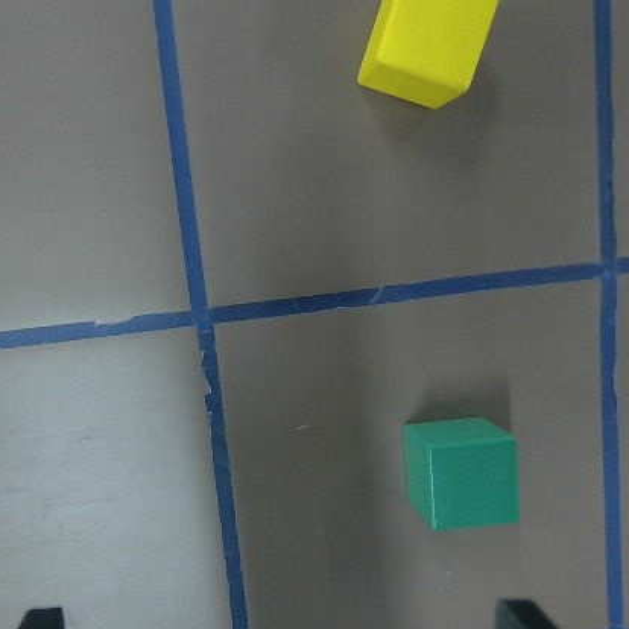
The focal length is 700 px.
vertically in the picture, does the yellow block seen at x=426, y=44 go down or up to reach the green block seen at x=461, y=462?
Down
Hey, can you tell me if the green block seen at x=461, y=462 is narrower than 10 centimetres? Return a boolean.
True
